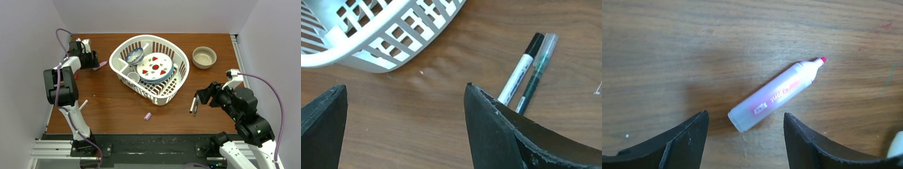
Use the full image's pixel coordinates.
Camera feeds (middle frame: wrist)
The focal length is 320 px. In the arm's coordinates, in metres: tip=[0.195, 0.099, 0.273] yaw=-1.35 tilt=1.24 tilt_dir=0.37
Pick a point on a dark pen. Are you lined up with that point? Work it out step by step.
Dark pen: at (538, 71)
Where the gripper would land if lowered straight down: (494, 132)
Offset right in the image ≈ 0.059 m
Offset up in the image ≈ 0.068 m
Image right, in the arm's axes = (cos(yaw), sin(yaw)) = (cos(-1.35), sin(-1.35)) = (0.219, -0.976)
Image up, in the arm's axes = (-sin(yaw), cos(yaw)) = (0.976, 0.219)
Move = offset right * image right + offset up * image up = 0.059 * (0.219, -0.976) + 0.068 * (0.976, 0.219) = (0.079, -0.043) m
Target = tip + move = (0.195, 0.099) + (0.079, -0.043) = (0.274, 0.056) m
Distance to move = sqrt(0.079^2 + (-0.043)^2) = 0.090 m
Lined up (within 0.02 m)? 0.090 >= 0.02, so no
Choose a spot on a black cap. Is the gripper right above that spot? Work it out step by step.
Black cap: at (534, 44)
Where the gripper would land if lowered straight down: (494, 132)
Offset right in the image ≈ 0.058 m
Offset up in the image ≈ 0.101 m
Image right, in the arm's axes = (cos(yaw), sin(yaw)) = (cos(-1.35), sin(-1.35)) = (0.219, -0.976)
Image up, in the arm's axes = (-sin(yaw), cos(yaw)) = (0.976, 0.219)
Move = offset right * image right + offset up * image up = 0.058 * (0.219, -0.976) + 0.101 * (0.976, 0.219) = (0.111, -0.034) m
Target = tip + move = (0.195, 0.099) + (0.111, -0.034) = (0.306, 0.065) m
Distance to move = sqrt(0.111^2 + (-0.034)^2) = 0.116 m
Lined up (within 0.02 m)? 0.116 >= 0.02, so no
